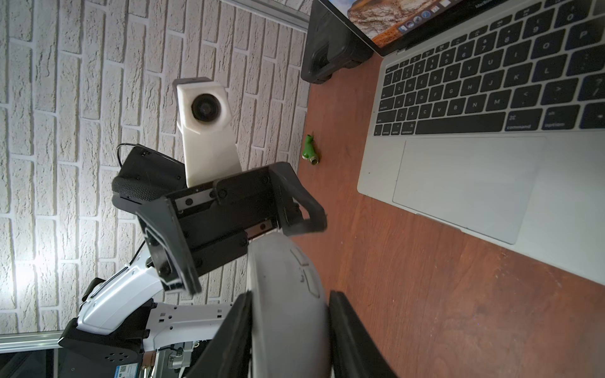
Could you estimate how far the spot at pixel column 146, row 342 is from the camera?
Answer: 391 mm
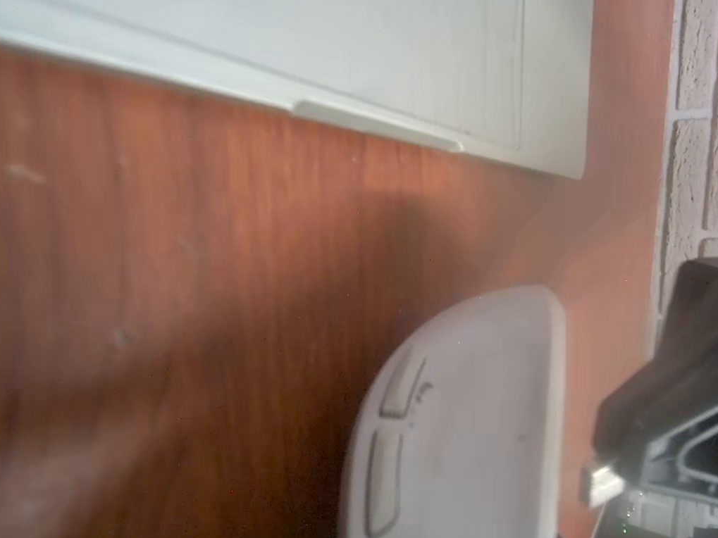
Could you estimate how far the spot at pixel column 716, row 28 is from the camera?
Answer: 534 mm
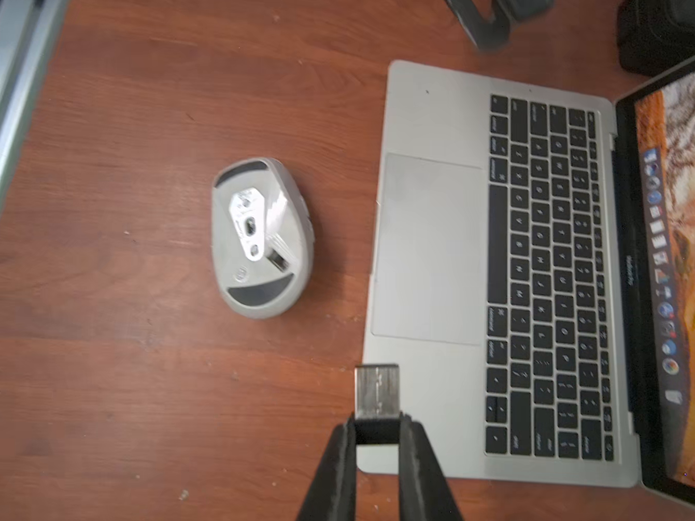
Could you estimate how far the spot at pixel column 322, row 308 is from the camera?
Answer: 267 mm
